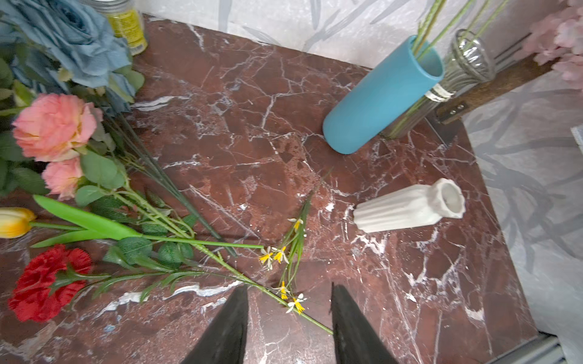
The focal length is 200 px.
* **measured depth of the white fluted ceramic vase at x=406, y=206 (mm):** 309
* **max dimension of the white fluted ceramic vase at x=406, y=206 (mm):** 181
